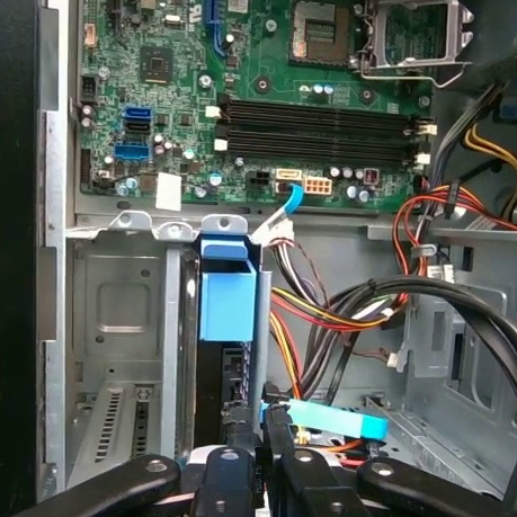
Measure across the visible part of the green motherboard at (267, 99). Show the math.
Physical size ≈ 25.1 cm
Edges: (79, 99), (430, 99)
Apparent size = 430 - 79 = 351 px
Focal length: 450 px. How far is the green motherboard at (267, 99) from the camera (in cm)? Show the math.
Distance from the camera = focal length · physical size / apparent size = 450 · 25.1 / 351 = 32.2 cm
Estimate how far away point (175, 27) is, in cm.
30.0
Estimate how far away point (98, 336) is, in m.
0.33
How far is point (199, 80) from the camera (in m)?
0.30
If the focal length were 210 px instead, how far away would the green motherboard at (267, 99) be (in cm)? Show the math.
Distance from the camera = focal length · physical size / apparent size = 210 · 25.1 / 351 = 15.0 cm
